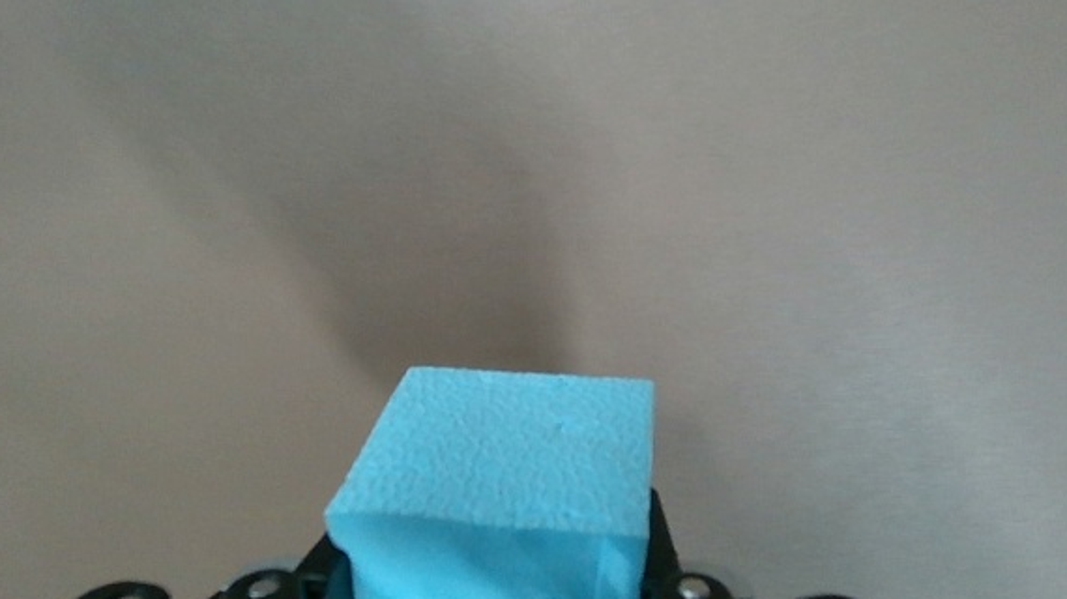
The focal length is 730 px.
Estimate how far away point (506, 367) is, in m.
0.243
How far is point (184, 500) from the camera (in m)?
0.267
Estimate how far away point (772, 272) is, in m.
0.227
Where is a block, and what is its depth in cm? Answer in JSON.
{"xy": [491, 513], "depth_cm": 12.4}
